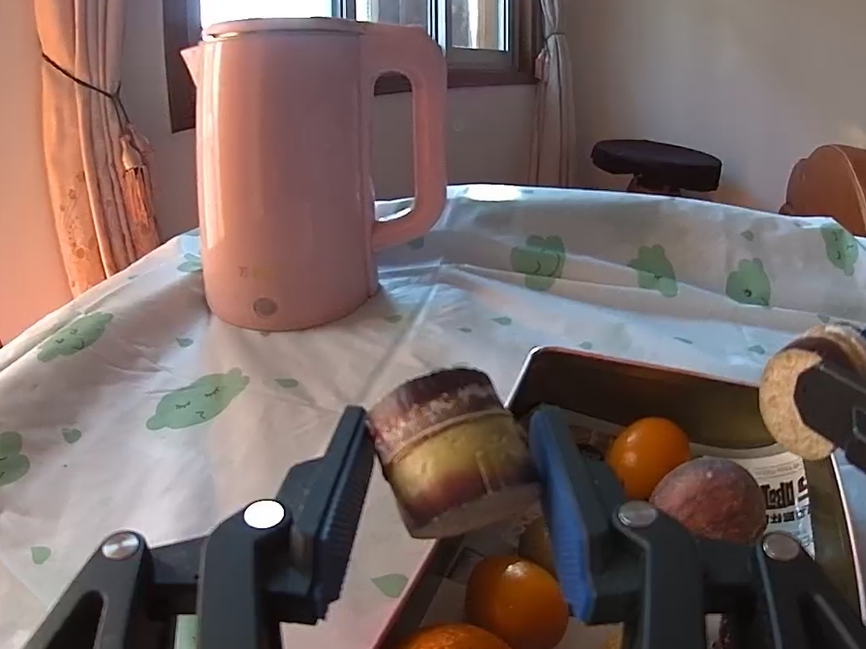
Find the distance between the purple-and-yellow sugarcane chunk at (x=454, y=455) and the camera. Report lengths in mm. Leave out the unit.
93
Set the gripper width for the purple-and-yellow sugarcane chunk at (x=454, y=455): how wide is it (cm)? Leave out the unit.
3.0
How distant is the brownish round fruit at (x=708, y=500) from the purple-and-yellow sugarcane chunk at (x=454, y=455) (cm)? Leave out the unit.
11.5
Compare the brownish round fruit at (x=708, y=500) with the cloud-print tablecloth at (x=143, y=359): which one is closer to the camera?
brownish round fruit
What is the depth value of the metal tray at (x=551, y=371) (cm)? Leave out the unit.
24.0
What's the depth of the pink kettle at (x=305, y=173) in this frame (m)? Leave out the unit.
0.309
